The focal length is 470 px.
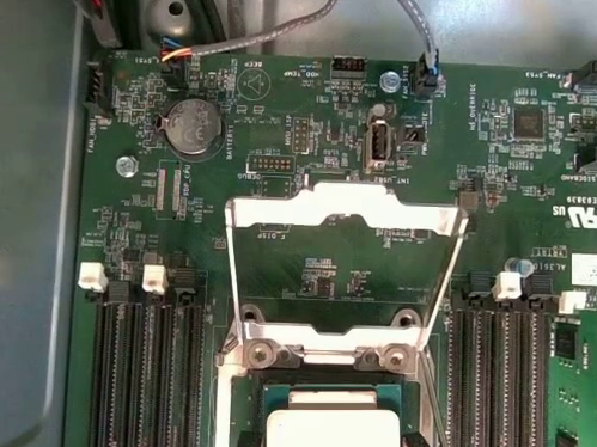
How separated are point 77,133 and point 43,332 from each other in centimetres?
7.1

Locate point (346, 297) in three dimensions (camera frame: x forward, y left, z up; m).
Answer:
(0.167, -0.017, -0.026)

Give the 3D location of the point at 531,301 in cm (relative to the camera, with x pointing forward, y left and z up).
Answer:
(15.1, -7.6, -2.6)

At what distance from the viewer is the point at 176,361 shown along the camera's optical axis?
0.528ft

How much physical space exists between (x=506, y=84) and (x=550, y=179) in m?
0.039

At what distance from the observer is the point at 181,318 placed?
162 millimetres

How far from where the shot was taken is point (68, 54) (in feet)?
0.550

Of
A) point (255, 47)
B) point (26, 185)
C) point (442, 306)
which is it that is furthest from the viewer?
point (255, 47)

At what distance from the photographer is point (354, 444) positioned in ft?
0.411

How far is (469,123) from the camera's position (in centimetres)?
17.5

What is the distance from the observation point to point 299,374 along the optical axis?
0.154 meters

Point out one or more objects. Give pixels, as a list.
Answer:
- cpu cover (340, 208)

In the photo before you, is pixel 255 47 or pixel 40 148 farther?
pixel 255 47

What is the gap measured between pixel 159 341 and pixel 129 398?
0.074 ft

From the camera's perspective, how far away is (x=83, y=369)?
16.2cm

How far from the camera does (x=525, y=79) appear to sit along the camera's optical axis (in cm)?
17.7

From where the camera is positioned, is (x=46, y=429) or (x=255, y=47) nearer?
(x=46, y=429)
